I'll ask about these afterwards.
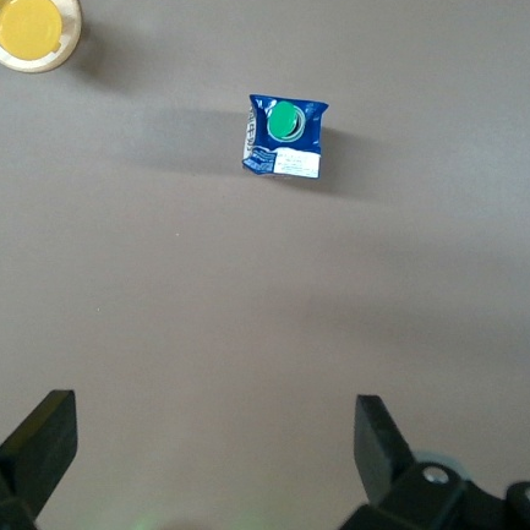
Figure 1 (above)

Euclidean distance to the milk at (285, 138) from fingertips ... 30 cm.
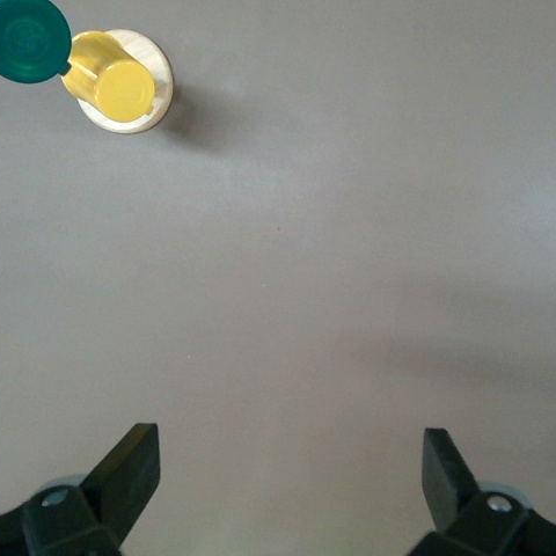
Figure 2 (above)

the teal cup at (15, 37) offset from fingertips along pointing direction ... 19 cm.
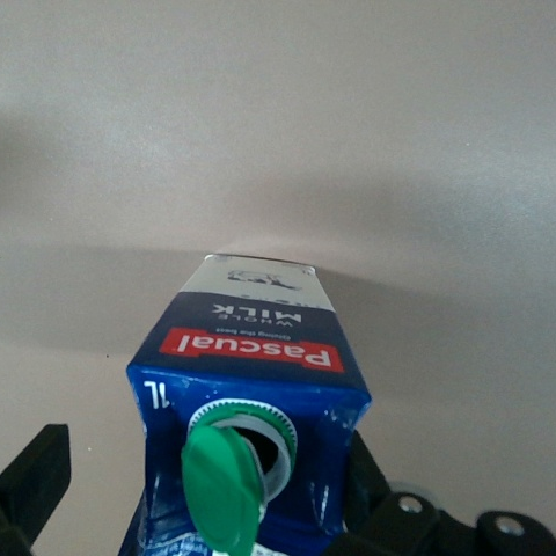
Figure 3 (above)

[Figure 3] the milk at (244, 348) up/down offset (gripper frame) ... Up: 4 cm.
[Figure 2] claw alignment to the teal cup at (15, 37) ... Left: 21 cm; up: 23 cm.
